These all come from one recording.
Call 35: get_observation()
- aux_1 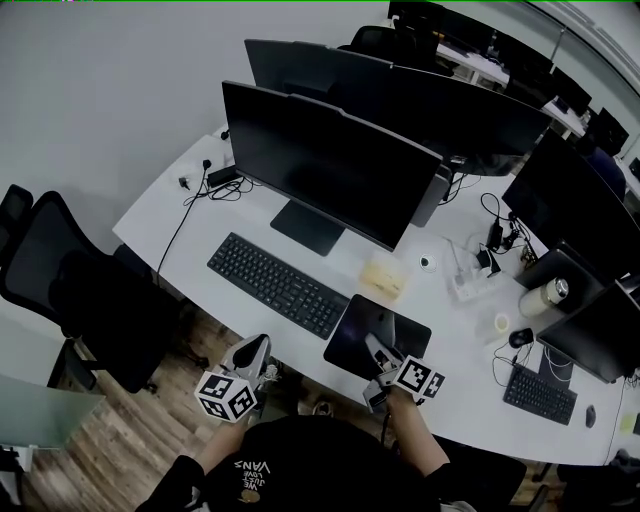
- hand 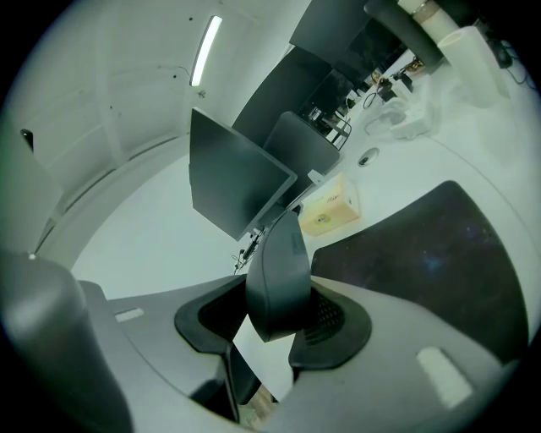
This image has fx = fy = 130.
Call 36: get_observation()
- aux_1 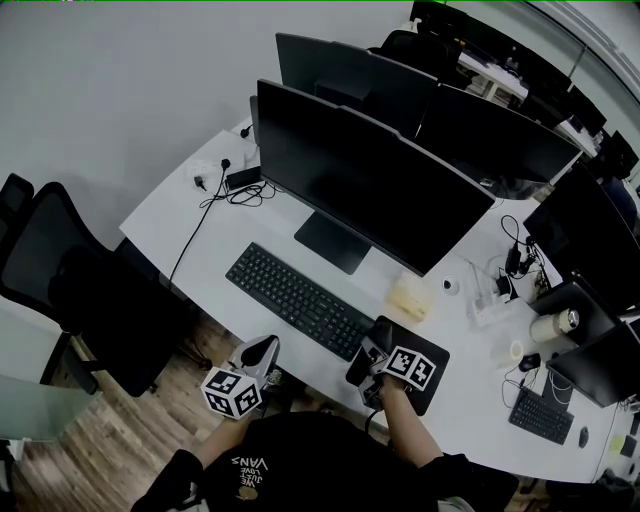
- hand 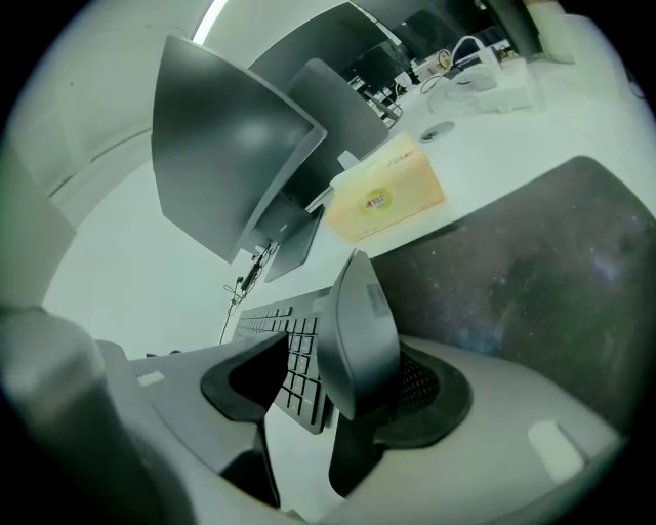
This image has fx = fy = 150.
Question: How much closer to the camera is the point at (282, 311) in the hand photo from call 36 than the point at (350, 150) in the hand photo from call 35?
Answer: 6in

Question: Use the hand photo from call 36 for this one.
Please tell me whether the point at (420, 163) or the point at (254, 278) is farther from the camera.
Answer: the point at (254, 278)

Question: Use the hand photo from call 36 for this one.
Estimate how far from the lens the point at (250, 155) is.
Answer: 7in

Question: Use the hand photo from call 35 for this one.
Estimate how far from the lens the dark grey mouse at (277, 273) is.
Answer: 3in

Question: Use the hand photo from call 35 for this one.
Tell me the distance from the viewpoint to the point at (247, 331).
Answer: 10in

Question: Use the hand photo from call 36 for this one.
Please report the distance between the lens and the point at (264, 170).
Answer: 8in

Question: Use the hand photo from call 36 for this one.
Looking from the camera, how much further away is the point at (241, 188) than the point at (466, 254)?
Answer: 6in

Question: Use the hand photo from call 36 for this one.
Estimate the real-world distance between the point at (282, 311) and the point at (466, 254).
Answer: 9in

